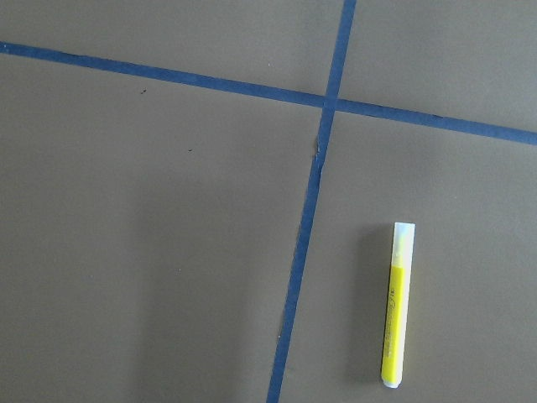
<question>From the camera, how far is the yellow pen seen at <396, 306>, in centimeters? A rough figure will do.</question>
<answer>32cm</answer>
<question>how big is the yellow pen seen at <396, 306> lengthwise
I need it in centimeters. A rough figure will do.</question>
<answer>14cm</answer>
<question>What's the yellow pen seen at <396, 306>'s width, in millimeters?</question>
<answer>16mm</answer>
